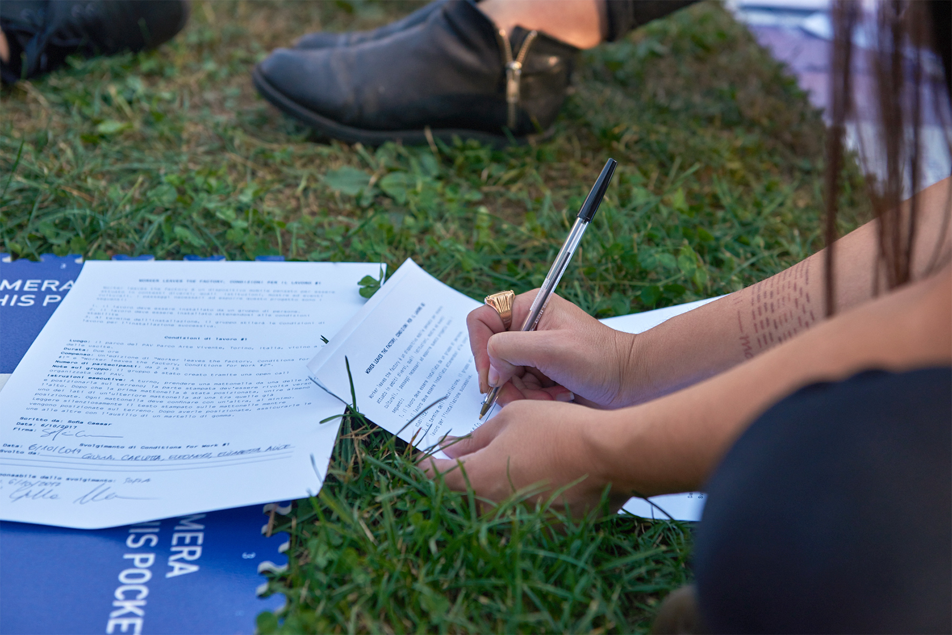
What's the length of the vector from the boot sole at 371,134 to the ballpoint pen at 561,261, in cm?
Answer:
29 cm
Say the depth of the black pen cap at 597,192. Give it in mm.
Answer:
453 mm
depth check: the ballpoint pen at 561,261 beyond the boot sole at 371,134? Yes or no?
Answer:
no
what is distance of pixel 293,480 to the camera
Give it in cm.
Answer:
40 cm
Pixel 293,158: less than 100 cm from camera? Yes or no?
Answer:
yes
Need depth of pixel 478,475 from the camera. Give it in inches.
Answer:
16 in
